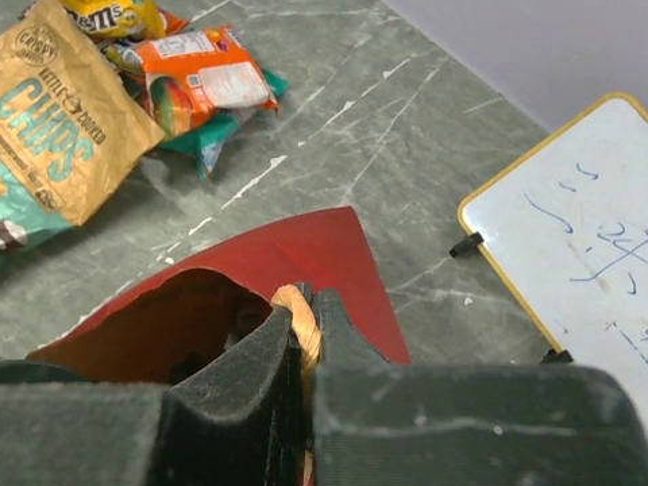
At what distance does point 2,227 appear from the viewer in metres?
0.499

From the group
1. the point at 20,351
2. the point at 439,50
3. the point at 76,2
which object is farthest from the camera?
the point at 439,50

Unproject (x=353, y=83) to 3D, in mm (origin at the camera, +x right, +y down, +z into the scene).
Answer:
(37, -200, 660)

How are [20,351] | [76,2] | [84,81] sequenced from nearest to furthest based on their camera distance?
[20,351] < [84,81] < [76,2]

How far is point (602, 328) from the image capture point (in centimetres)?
51.6

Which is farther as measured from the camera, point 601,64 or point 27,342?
point 601,64

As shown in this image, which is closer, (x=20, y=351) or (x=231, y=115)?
(x=20, y=351)

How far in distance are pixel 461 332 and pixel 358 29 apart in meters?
0.415

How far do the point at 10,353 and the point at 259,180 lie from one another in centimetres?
29.5

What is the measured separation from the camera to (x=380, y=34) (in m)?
0.696

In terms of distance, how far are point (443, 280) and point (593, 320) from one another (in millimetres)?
152

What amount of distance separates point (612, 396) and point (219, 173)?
58.1 cm

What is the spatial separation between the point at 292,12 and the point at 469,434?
73.5cm

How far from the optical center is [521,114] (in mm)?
671

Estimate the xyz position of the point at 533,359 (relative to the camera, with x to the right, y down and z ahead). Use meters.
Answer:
(0.219, 0.122, 0.549)

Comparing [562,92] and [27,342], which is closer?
[27,342]

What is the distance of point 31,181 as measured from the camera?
529mm

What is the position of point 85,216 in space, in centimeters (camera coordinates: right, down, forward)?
(-23.6, -2.6, 52.8)

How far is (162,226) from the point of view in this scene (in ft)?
1.840

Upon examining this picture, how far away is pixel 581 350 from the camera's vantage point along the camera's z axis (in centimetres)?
52.1

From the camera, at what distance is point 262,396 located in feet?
0.241

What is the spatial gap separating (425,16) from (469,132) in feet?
0.579

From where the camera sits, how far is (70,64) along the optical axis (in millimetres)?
543
